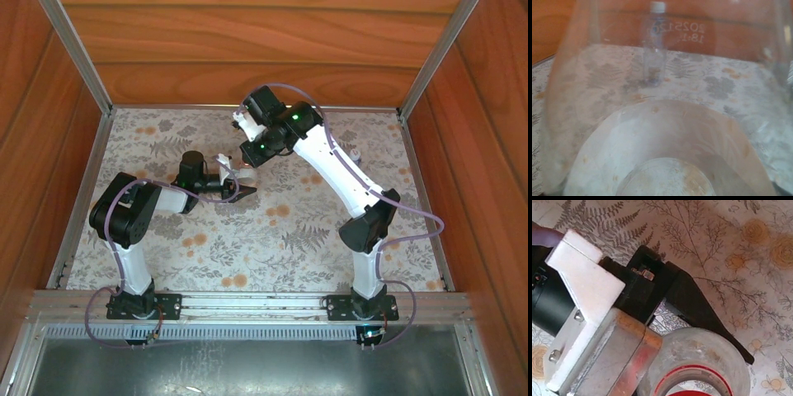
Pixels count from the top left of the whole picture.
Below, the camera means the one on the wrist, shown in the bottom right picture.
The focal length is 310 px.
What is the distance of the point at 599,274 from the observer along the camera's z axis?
0.405 ft

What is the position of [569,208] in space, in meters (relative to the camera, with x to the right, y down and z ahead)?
(-0.108, -0.104, 0.388)

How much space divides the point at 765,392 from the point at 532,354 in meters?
0.269

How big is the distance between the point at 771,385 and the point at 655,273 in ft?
0.682

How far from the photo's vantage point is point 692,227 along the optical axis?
358 millimetres

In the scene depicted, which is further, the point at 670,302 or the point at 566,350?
the point at 670,302

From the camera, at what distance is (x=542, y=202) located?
0.395 meters

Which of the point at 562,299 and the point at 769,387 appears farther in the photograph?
the point at 769,387

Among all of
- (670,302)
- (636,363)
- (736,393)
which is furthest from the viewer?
(670,302)

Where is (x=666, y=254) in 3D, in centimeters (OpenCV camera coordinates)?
(0.5, -4.8, 35.9)

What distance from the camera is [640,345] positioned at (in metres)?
0.121

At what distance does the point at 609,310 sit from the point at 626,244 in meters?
0.253

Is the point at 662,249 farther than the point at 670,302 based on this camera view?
Yes

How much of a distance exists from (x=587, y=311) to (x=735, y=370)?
0.087 meters

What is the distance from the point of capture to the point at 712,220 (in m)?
0.355

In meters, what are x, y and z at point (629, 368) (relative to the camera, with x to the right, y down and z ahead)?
(-0.013, 0.027, 0.121)

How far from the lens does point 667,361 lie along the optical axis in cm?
14.6

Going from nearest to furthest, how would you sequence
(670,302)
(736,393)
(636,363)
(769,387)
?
(636,363) < (736,393) < (670,302) < (769,387)

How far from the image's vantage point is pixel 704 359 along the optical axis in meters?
0.154

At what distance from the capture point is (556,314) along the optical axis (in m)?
0.194

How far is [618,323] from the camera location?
119mm

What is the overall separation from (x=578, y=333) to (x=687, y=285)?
0.078m

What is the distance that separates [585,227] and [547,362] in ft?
0.885
